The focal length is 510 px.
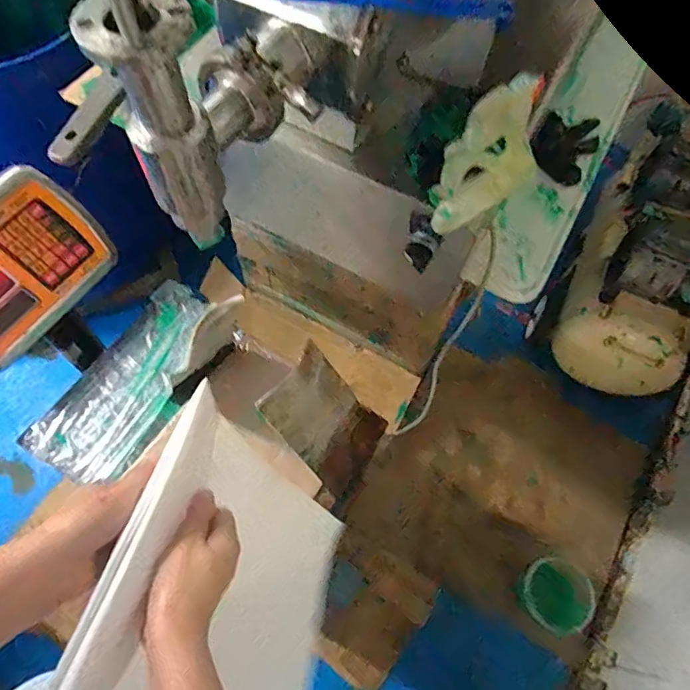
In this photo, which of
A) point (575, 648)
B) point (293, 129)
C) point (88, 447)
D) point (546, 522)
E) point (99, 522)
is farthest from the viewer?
point (546, 522)

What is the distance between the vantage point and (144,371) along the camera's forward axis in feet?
2.447

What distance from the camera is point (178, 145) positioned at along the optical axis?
0.905ft

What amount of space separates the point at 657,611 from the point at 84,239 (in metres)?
1.201

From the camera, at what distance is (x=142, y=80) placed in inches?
9.23

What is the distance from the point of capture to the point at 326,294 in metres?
1.018

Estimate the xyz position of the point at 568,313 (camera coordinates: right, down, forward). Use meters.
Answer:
(0.507, -0.072, 1.167)

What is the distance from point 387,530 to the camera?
1.144 m

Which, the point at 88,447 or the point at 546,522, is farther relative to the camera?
the point at 546,522

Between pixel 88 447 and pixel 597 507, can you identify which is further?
pixel 597 507

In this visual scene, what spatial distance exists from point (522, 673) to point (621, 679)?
20.3 cm

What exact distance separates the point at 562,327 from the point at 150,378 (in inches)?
34.62

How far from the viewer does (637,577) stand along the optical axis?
1091mm

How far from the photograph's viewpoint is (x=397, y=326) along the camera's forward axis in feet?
3.486

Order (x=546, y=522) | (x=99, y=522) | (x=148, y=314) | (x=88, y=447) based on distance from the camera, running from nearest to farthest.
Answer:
(x=99, y=522), (x=88, y=447), (x=148, y=314), (x=546, y=522)

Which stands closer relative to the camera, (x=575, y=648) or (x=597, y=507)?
(x=575, y=648)

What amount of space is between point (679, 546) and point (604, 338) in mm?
442

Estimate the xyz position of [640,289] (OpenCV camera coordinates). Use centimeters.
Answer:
(56.1, -10.5, 97.4)

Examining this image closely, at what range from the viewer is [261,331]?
1164 millimetres

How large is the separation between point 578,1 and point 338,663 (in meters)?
1.123

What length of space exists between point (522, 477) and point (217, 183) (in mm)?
1148

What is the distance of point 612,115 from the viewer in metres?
0.745

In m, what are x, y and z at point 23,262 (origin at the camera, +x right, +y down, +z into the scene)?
(-0.414, -0.106, 0.662)
